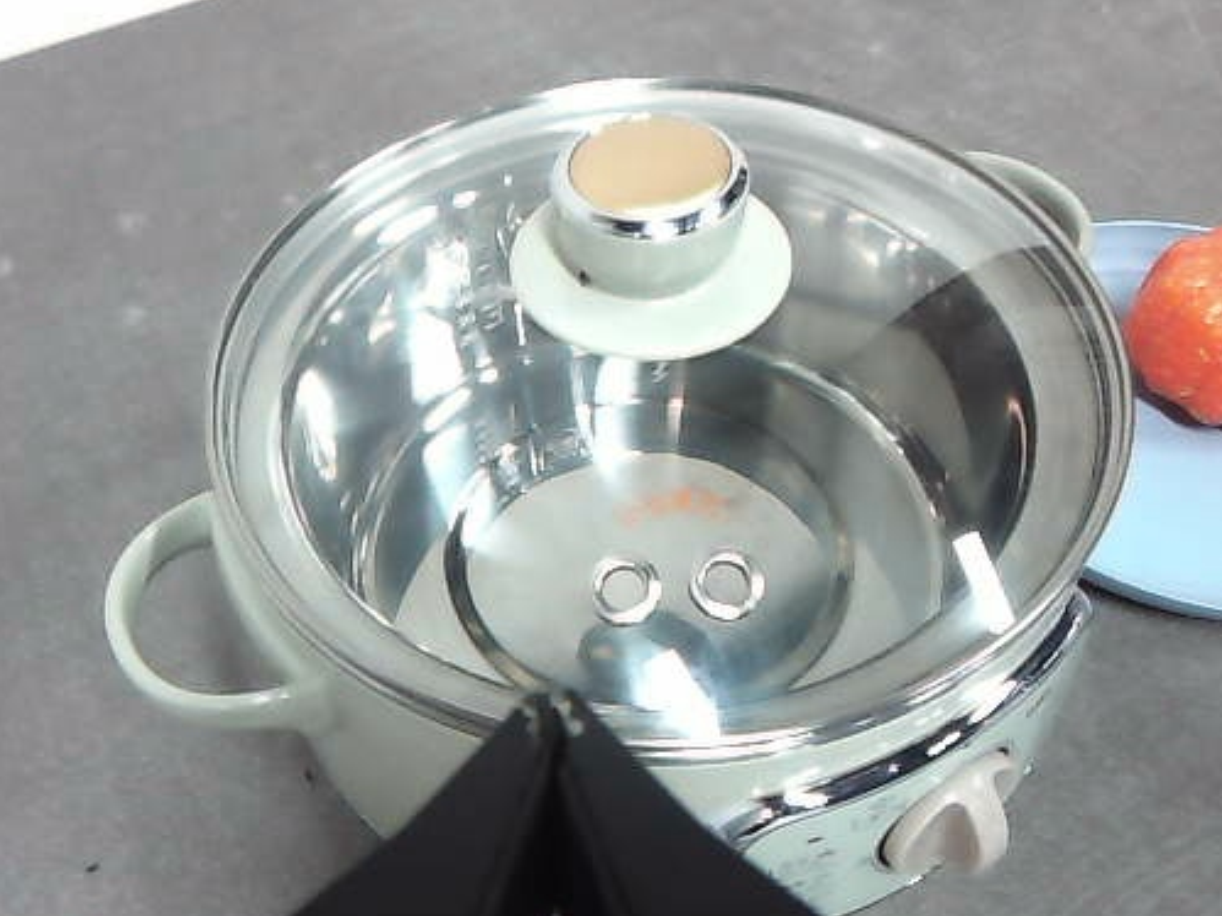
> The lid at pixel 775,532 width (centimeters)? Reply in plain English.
The lid at pixel 775,532 has a width of 23.7 centimeters.
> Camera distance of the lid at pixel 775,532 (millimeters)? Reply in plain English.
The distance from the camera to the lid at pixel 775,532 is 391 millimeters.
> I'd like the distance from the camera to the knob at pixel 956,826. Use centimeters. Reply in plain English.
The distance between the lens and the knob at pixel 956,826 is 26.5 centimeters.
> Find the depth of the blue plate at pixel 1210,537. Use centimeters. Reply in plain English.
Along the camera's viewing axis, the blue plate at pixel 1210,537 is 41.4 centimeters out.
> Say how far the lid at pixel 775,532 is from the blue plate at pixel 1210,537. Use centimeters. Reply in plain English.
Measured point to point, the lid at pixel 775,532 and the blue plate at pixel 1210,537 are 16.7 centimeters apart.
